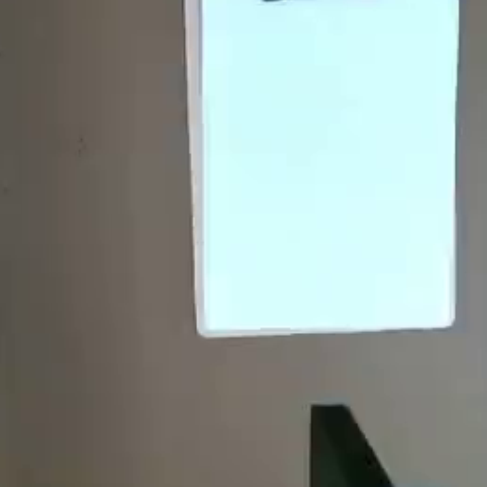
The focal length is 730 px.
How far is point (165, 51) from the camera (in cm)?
59.8
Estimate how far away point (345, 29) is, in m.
0.595
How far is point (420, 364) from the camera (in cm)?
62.2
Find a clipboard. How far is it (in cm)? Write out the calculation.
Position in the image: (321, 60)
Edge pixels: (192, 148), (456, 140)
Size in the image = √((456 - 192)² + (148 - 140)²) = 264 px
Actual size ≈ 22.0 cm
Distance = focal length × actual size / size in the image = 730 × 22.0 / 264 = 60.8 cm
